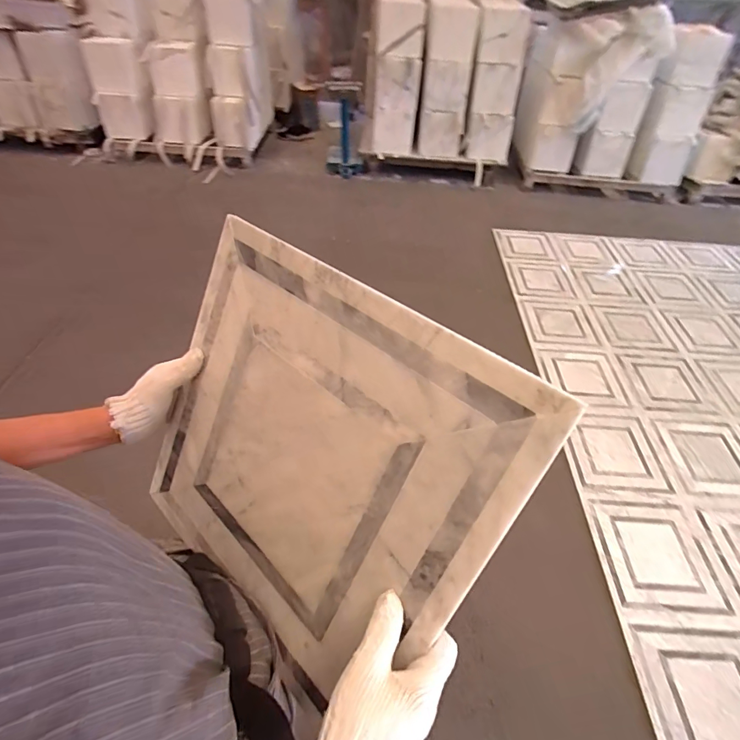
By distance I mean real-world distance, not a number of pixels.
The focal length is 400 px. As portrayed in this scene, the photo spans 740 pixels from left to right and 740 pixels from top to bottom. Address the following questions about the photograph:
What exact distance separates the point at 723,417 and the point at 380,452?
2.136 metres

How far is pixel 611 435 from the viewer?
164.5 cm

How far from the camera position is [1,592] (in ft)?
0.556

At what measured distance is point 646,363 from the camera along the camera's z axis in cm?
198.6

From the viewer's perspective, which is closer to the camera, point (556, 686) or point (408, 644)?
point (408, 644)

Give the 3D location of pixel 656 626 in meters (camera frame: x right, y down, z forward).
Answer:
(0.859, 0.770, 1.196)

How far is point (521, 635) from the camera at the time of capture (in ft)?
3.484

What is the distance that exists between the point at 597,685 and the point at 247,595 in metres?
0.997

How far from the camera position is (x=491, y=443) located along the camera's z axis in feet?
0.916

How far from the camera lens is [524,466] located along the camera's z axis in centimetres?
26.7

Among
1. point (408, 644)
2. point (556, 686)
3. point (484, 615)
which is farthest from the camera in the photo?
point (484, 615)

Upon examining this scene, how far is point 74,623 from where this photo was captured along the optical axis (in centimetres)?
18.2

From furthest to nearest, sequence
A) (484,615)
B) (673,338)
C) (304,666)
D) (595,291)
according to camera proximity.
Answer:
(595,291) → (673,338) → (484,615) → (304,666)

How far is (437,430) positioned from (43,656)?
9.56 inches

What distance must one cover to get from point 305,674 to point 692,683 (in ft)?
4.324

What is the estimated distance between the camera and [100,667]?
17.8 centimetres

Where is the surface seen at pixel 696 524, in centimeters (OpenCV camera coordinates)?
(117.1, 55.5, 143.0)

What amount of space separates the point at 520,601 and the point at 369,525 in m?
0.990

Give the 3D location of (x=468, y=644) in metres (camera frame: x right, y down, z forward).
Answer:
(0.273, 0.759, 1.103)

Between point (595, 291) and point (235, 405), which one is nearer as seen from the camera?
point (235, 405)

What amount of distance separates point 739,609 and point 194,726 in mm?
1703

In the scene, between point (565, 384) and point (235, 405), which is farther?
point (565, 384)

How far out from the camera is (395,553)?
328mm
